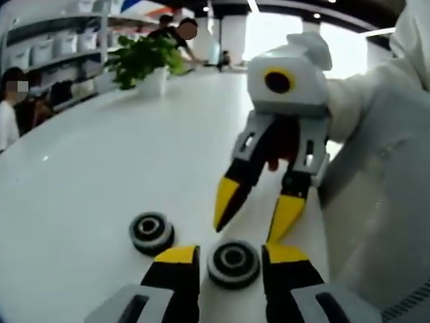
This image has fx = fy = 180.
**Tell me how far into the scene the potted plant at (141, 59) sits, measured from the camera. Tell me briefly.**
Estimated at 57.4 cm.

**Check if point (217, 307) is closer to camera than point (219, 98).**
Yep.

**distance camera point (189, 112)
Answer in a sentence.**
It's about 49.3 cm away.

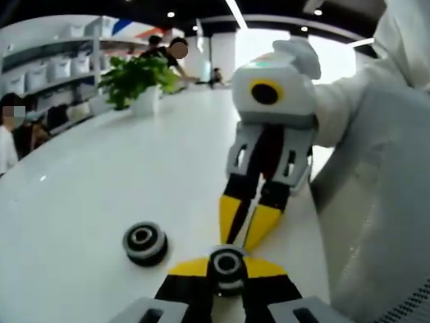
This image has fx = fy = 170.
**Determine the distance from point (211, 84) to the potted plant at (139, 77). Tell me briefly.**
Looks like 150.7 cm.

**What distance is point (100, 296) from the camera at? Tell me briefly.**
Depth: 9.1 cm.

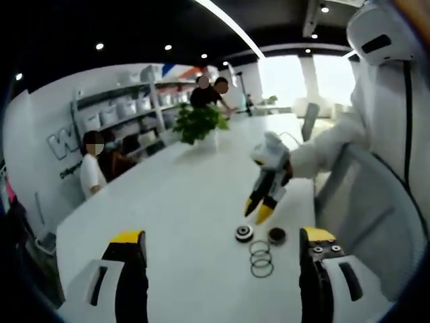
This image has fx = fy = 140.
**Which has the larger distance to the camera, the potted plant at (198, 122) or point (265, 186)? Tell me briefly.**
Looks like the potted plant at (198, 122).

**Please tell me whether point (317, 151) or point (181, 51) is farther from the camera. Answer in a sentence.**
The farther one is point (181, 51).

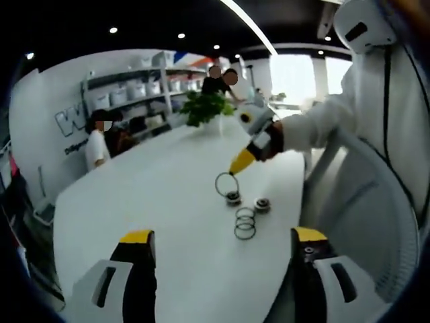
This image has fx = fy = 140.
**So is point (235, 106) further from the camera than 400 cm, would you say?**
Nope.

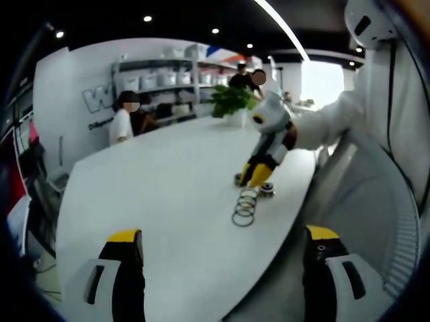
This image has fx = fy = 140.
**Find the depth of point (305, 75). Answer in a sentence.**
It's 357.5 cm away.

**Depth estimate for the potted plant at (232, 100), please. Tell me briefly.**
Roughly 87.0 cm.

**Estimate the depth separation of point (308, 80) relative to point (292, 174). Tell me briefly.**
Around 317.6 cm, I think.

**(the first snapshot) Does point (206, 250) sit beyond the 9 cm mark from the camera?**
Yep.

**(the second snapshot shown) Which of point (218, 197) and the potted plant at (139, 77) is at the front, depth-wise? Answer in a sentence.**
Point (218, 197) is nearer.

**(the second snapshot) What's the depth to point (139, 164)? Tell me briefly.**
30.6 cm.

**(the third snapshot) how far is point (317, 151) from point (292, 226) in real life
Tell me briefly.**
roughly 19.7 cm

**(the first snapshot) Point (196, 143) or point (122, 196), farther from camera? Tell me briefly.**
point (196, 143)

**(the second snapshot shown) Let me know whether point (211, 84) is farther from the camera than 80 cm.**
Yep.

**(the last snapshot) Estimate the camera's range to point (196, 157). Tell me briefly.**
54.5 cm.

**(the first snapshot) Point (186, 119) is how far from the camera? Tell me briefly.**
43.6 cm, roughly.

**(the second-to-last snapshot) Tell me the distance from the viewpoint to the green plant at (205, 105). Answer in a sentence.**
Its depth is about 84.4 cm.

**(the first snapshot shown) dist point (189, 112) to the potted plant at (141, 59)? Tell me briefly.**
Straight line: 35.3 cm.

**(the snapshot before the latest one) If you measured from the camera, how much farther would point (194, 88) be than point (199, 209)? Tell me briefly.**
Estimated 260.9 cm.

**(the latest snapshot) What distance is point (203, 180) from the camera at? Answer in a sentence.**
It's roughly 40.0 cm from the lens.

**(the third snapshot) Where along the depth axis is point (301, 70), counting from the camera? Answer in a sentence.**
It's 346.0 cm away.

